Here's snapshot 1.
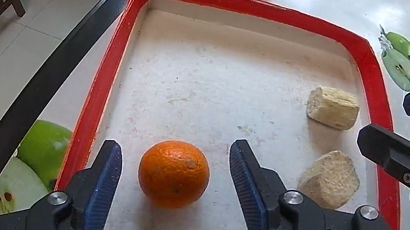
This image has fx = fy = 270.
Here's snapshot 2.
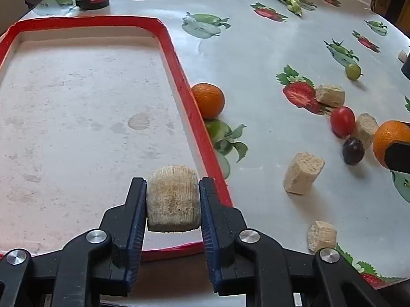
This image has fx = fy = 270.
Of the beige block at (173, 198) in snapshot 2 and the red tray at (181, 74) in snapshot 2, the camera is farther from the red tray.
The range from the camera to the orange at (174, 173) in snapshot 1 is 0.120 meters.
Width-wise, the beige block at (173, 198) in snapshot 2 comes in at 0.023 meters.
